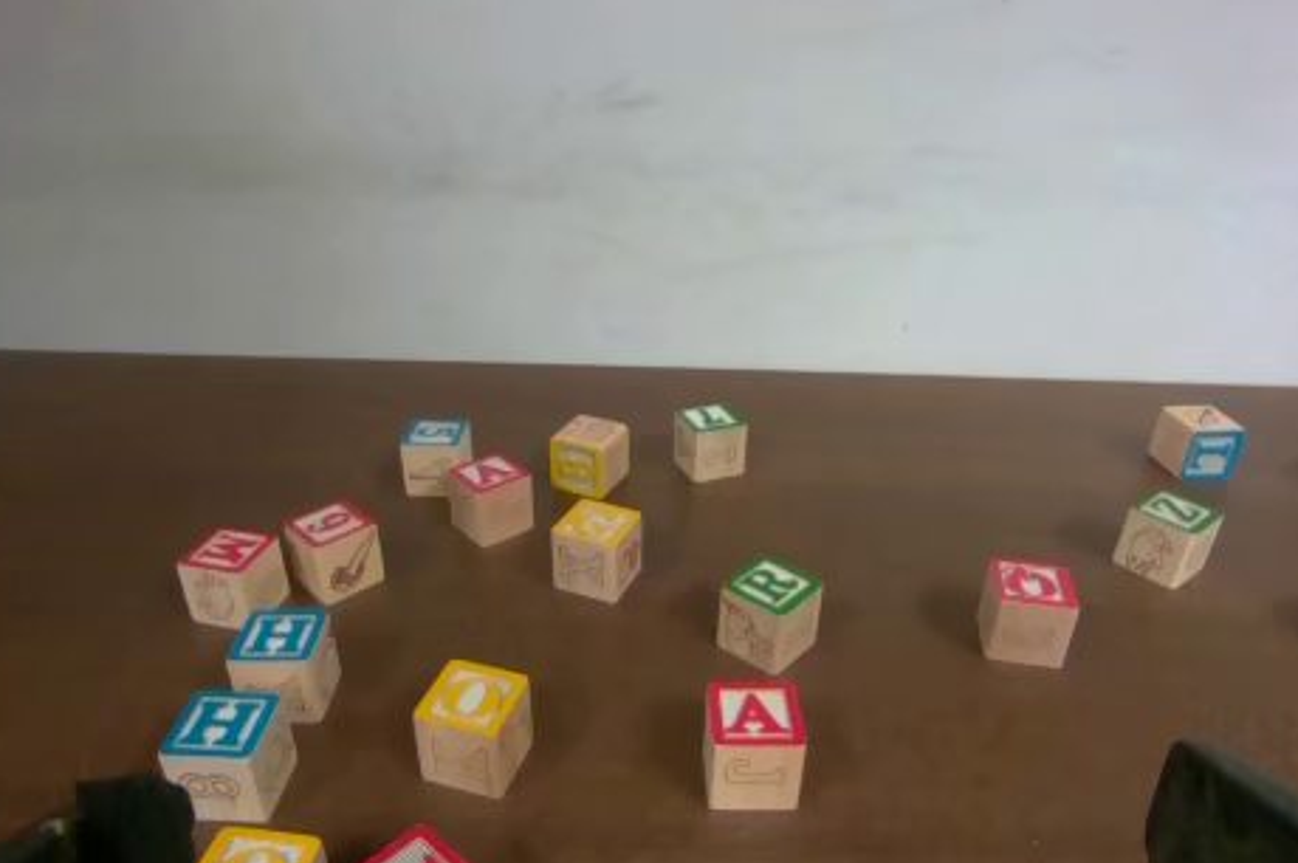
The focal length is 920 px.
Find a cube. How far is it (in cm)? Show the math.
Location: (757, 743)
Endpoints: (756, 681), (756, 808)
Size in pixels = 808 − 681 = 127 px
True size ≈ 4.1 cm
Depth = focal length × true size ÷ size in pixels = 920 × 4.1 ÷ 127 = 29.7 cm
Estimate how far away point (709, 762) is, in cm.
30.3
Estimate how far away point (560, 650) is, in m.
0.374
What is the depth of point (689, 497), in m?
0.480
